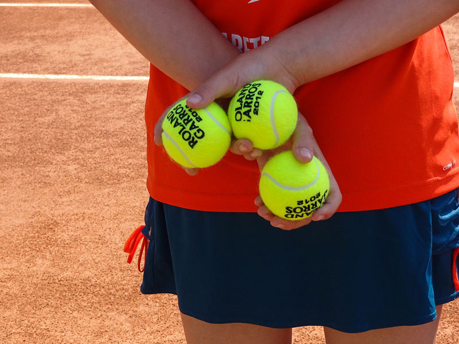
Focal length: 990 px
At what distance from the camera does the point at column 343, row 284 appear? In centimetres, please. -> 105.2 cm
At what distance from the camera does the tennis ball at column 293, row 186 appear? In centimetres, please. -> 98.6 cm
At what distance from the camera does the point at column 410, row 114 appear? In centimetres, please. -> 100.1 cm
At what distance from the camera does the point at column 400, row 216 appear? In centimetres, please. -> 102.1 cm
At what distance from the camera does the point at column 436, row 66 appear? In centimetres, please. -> 102.2 cm
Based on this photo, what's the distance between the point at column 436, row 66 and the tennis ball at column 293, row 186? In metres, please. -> 0.197 m
